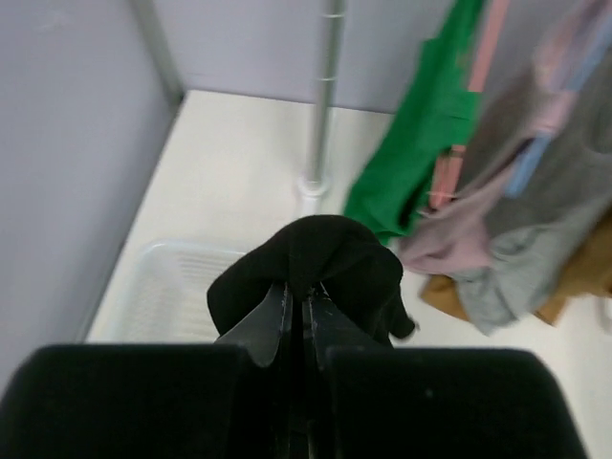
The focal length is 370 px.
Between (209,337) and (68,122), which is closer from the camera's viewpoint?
(209,337)

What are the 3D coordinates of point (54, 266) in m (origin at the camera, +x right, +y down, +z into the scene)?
(-0.364, 0.048, 0.530)

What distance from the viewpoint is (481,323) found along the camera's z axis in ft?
1.83

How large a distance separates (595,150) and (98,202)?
0.70 meters

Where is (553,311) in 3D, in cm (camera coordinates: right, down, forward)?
(37.2, 11.8, 55.8)

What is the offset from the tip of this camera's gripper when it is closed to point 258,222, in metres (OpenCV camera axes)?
(-0.083, -0.038, 0.499)

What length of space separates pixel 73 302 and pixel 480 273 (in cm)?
61.8

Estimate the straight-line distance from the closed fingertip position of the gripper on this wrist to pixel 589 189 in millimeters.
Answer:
437

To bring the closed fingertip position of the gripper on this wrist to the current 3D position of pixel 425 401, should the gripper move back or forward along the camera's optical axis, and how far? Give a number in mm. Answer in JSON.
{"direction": "back", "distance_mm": 112}

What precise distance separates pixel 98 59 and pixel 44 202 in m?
0.23

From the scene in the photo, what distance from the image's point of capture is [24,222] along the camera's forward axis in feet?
1.53

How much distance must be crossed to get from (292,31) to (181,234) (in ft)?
1.31

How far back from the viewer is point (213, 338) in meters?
0.08

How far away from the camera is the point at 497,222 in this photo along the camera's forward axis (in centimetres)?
55.1

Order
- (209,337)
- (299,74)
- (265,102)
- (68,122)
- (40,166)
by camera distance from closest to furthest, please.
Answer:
(209,337) → (40,166) → (68,122) → (299,74) → (265,102)

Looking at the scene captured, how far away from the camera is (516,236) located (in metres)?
0.51

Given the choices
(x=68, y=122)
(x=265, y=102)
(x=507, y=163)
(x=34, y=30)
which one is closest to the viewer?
(x=507, y=163)

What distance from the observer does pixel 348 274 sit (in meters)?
0.13

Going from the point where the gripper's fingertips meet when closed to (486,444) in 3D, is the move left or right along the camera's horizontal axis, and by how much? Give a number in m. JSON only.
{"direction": "right", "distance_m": 0.016}

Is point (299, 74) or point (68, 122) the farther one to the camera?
point (299, 74)

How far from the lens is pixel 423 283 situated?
602mm

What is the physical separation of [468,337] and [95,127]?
65.8 cm

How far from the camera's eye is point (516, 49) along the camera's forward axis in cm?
60.8

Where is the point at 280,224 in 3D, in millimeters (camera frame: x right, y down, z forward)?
(-46, -15, 646)

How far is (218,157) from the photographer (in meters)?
0.71

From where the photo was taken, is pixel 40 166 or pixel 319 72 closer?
pixel 319 72

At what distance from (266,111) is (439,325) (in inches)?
20.68
